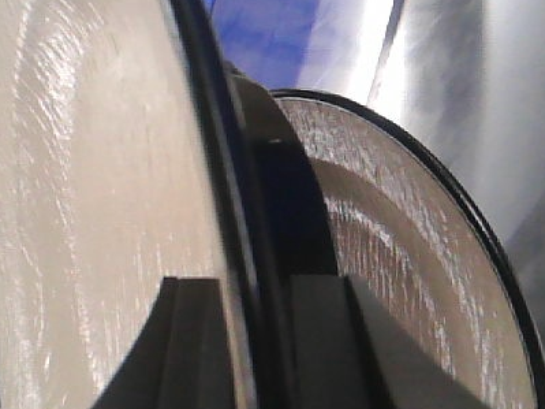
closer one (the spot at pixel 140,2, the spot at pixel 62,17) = the spot at pixel 140,2
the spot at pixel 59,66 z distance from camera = 20.4 cm
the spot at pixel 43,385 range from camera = 23.4 cm
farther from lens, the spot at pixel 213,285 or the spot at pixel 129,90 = the spot at pixel 129,90
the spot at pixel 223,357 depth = 8.9 cm
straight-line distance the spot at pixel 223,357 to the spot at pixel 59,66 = 14.4 cm
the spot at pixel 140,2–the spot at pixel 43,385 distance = 14.7 cm
